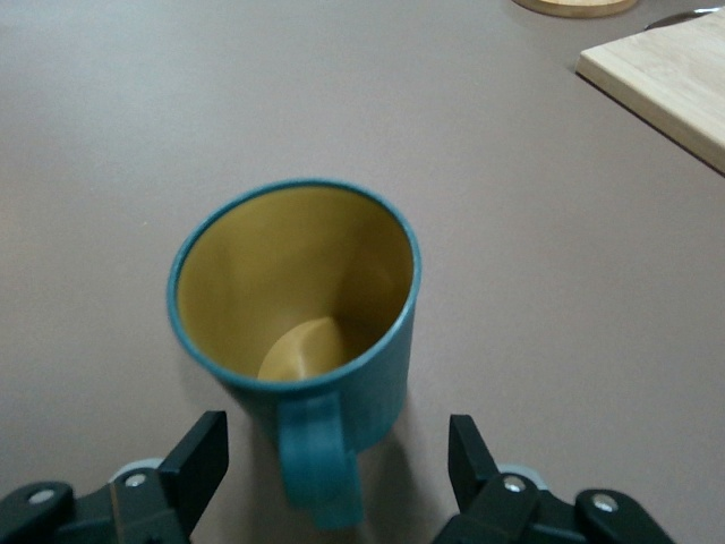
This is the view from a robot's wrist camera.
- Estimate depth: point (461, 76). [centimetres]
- It's 38 centimetres away.
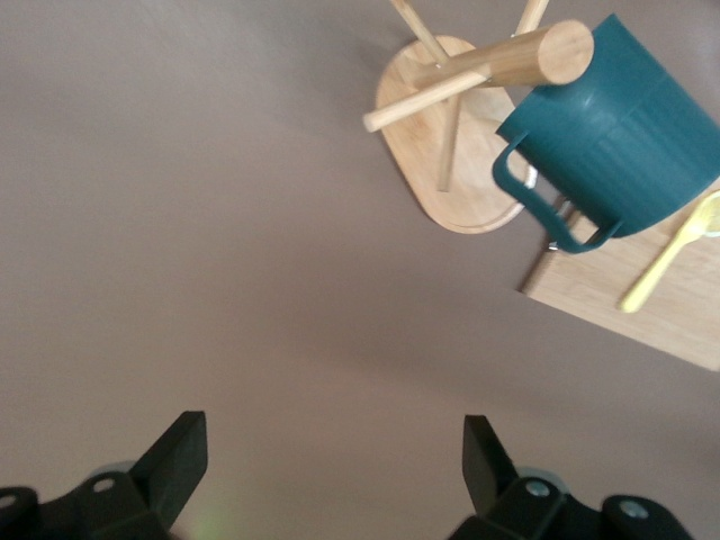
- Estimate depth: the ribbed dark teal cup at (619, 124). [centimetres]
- It's 21 centimetres away.
